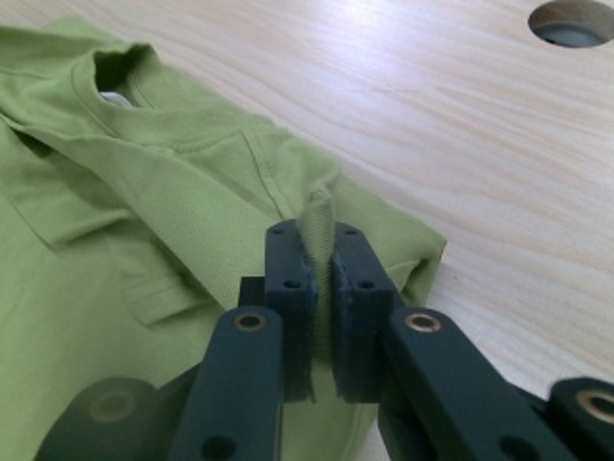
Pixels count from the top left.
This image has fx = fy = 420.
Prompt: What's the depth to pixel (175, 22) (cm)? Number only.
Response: 32.8

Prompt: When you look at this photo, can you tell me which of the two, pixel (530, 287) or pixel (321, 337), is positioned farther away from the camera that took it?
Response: pixel (530, 287)

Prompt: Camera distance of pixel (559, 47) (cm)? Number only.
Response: 26.0

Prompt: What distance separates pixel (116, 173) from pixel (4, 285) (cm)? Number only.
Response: 9.0

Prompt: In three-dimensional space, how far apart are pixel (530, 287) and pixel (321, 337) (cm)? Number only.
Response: 13.4

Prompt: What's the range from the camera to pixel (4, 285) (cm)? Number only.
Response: 21.6

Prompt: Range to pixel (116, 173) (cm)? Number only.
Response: 21.1

